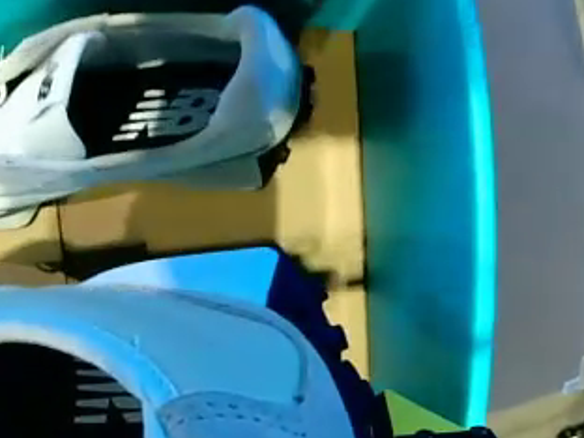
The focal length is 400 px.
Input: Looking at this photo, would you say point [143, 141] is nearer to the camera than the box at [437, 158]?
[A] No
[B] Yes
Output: [A] No
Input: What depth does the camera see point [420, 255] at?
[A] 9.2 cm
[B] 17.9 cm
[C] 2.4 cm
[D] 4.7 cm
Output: [B] 17.9 cm
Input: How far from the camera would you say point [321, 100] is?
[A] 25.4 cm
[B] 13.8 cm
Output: [A] 25.4 cm
